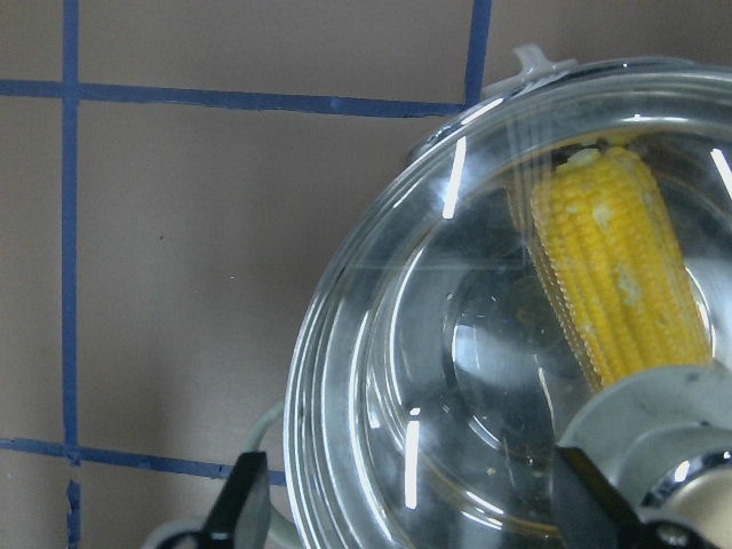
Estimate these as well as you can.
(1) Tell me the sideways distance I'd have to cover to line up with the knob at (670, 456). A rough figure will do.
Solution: 63 millimeters to the right
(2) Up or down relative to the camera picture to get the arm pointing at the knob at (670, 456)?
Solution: Up
